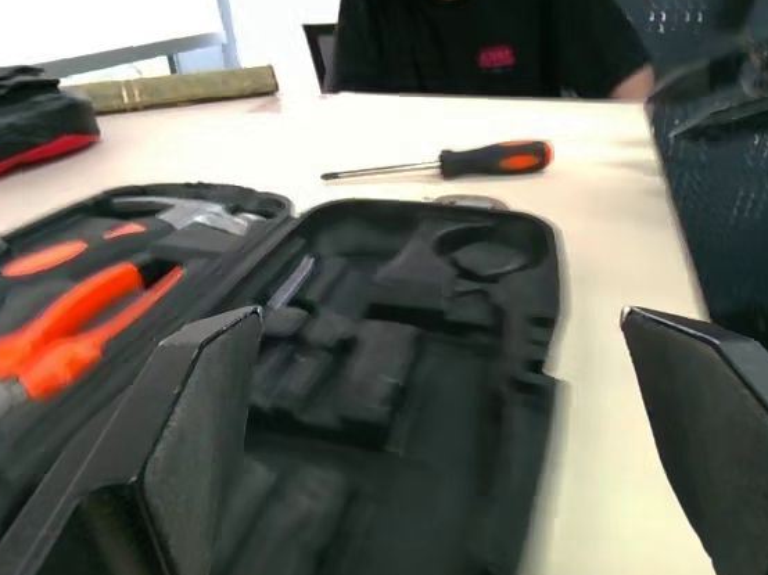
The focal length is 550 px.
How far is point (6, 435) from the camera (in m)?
0.164
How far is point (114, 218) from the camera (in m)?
0.331
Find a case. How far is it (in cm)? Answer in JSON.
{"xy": [320, 459], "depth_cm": 17.8}
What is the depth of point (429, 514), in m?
0.156
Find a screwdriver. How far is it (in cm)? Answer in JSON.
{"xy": [505, 158], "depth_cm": 42.7}
